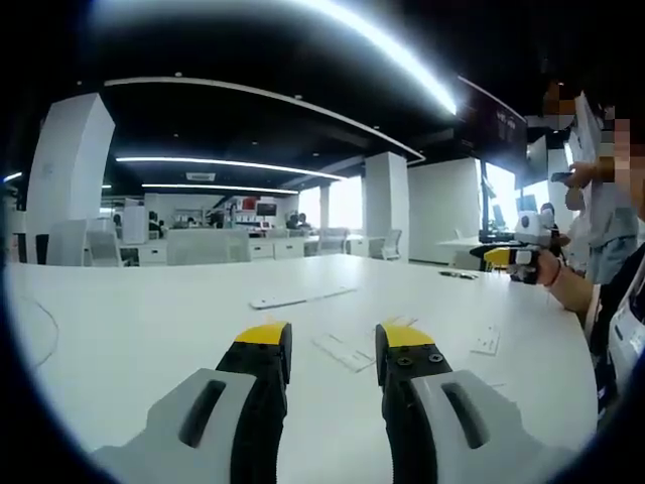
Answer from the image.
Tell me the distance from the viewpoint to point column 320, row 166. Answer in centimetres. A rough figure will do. It's roughly 523cm from the lens.
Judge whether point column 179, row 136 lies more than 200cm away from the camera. Yes.
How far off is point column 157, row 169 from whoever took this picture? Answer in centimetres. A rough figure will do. Approximately 400cm.
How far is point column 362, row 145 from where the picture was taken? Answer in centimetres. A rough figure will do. 411cm from the camera.
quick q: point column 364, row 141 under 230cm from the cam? No.
